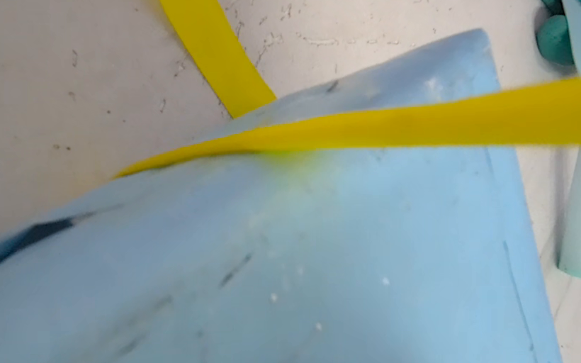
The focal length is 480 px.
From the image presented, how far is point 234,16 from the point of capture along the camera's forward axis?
174 mm

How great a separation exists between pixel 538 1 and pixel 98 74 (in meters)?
0.334

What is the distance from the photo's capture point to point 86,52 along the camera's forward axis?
13.4 centimetres

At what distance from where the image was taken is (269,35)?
186 mm

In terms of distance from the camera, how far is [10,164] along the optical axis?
116 mm

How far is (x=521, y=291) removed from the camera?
0.128 meters

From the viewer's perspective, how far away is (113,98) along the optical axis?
13.8 cm

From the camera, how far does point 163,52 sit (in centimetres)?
15.2

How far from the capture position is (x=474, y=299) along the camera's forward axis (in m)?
0.111

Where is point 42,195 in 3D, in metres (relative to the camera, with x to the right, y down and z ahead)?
(-0.068, 0.004, 0.121)

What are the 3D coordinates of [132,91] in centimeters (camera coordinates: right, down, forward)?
(-5.0, -2.6, 14.3)

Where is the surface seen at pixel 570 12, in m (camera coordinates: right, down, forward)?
(0.185, -0.106, 0.363)

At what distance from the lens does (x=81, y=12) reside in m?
0.133
